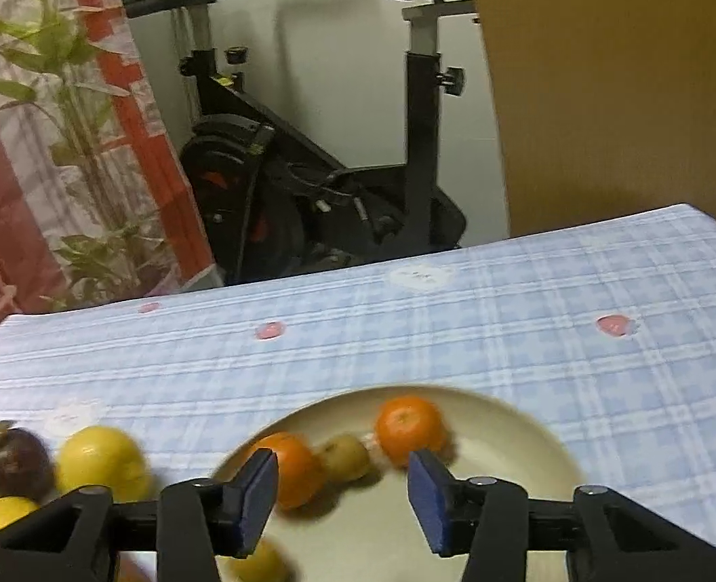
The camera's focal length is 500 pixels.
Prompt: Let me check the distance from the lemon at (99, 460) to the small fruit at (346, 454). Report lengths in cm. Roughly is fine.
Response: 14

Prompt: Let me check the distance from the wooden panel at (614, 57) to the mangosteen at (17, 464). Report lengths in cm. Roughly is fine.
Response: 60

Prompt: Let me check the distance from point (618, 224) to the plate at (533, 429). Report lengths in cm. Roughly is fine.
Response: 29

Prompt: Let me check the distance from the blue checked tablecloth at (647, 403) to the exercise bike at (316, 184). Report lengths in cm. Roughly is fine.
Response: 71

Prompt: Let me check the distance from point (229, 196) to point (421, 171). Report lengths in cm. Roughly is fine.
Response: 54

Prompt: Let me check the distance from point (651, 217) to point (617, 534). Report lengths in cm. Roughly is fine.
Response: 45

